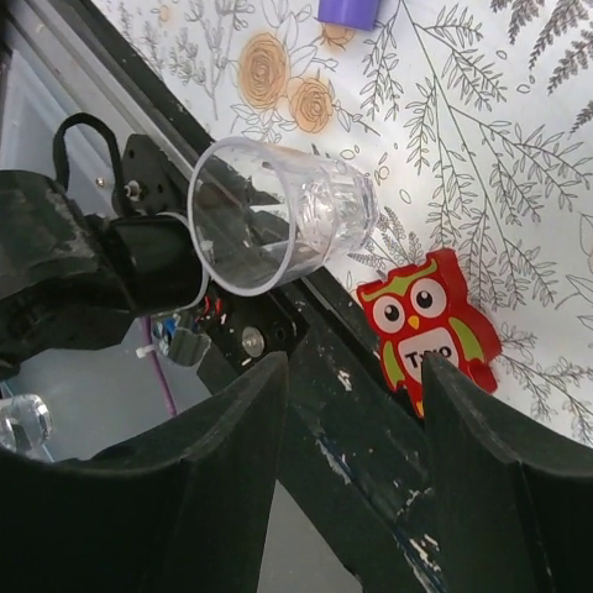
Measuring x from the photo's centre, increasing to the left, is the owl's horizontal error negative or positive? negative
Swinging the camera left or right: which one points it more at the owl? right
